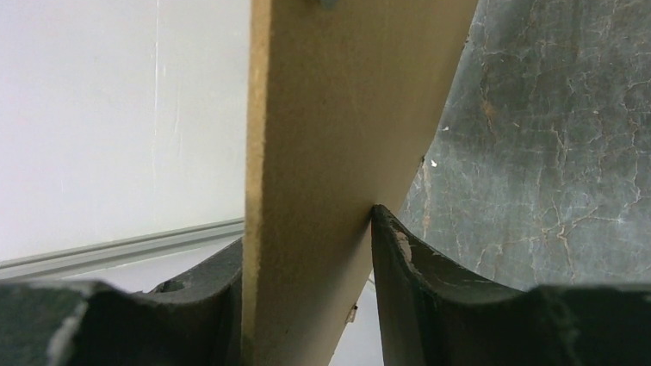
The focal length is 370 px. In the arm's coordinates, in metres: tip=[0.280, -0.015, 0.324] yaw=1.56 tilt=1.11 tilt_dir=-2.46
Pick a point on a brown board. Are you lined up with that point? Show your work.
Brown board: pixel (351, 65)
Spot straight below the gripper: (596, 161)
Offset right in the image ≈ 0.053 m (measured parallel to the ground, though from here the point appears left of the landing spot)
Offset up in the image ≈ 0.049 m
Image right, in the arm's axes = (cos(yaw), sin(yaw)) = (cos(1.56), sin(1.56)) = (0.011, 1.000)
Image up, in the arm's axes = (-sin(yaw), cos(yaw)) = (-1.000, 0.011)
Move = offset right · image right + offset up · image up = 0.053 · (0.011, 1.000) + 0.049 · (-1.000, 0.011) = (-0.048, 0.054) m
Target = tip + move = (0.280, -0.015) + (-0.048, 0.054) = (0.232, 0.039) m
Length of the move = √((-0.048)² + 0.054²) = 0.072 m
Lined up (within 0.02 m)? 0.072 ≥ 0.02, so no
